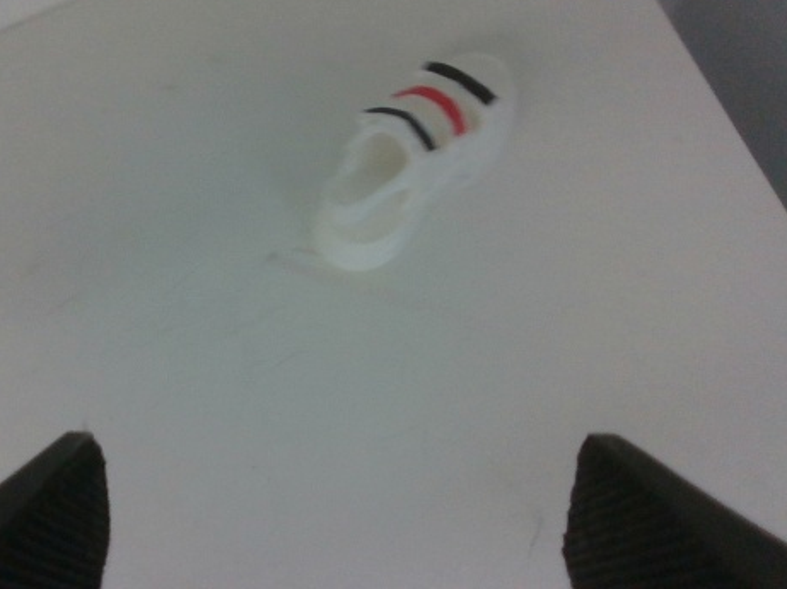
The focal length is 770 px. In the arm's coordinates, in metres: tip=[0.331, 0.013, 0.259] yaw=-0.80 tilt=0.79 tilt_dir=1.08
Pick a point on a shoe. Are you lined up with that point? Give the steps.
Shoe: pixel (417, 156)
Where the gripper would land if it went straight down: (477, 562)
Gap right in the picture ~ -0.007 m
Gap up in the picture ~ 0.169 m
Picture right, in the arm's axes = (cos(yaw), sin(yaw)) = (cos(-0.80), sin(-0.80)) = (0.697, -0.717)
Picture up, in the arm's axes = (-sin(yaw), cos(yaw)) = (0.717, 0.697)
Move = gap right * picture right + gap up * picture up = -0.007 * (0.697, -0.717) + 0.169 * (0.717, 0.697) = (0.116, 0.123) m
Target = tip + move = (0.331, 0.013) + (0.116, 0.123) = (0.447, 0.136) m
Length of the move = sqrt(0.116**2 + 0.123**2) = 0.169 m
Lined up (within 0.02 m)? 0.169 >= 0.02, so no
